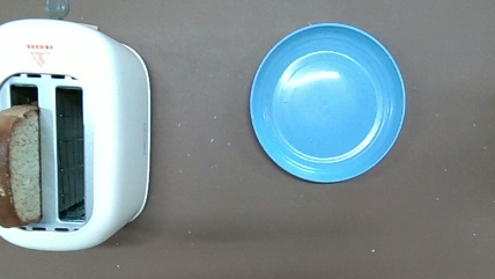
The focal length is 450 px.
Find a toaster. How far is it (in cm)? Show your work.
Location: (86, 80)
Opposite edges: (48, 249), (59, 20)
Apparent span = √((59 − 48)² + (249 − 20)²) = 229 px
True span ≈ 21.8 cm
Distance from the camera = focal length × true span ÷ apparent span = 450 × 21.8 ÷ 229 = 42.8 cm
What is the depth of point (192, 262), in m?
0.621
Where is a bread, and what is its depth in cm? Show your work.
Location: (13, 130)
Opposite edges: (10, 108), (14, 226)
Apparent span = √((14 − 10)² + (226 − 108)²) = 118 px
True span ≈ 10.2 cm
Distance from the camera = focal length × true span ÷ apparent span = 450 × 10.2 ÷ 118 = 38.9 cm
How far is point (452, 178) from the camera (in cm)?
62.2
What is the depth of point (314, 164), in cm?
59.5
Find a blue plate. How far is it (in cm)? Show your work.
Location: (326, 107)
Opposite edges: (272, 158), (383, 47)
Apparent span = √((383 − 272)² + (158 − 47)²) = 157 px
True span ≈ 19.7 cm
Distance from the camera = focal length × true span ÷ apparent span = 450 × 19.7 ÷ 157 = 56.5 cm
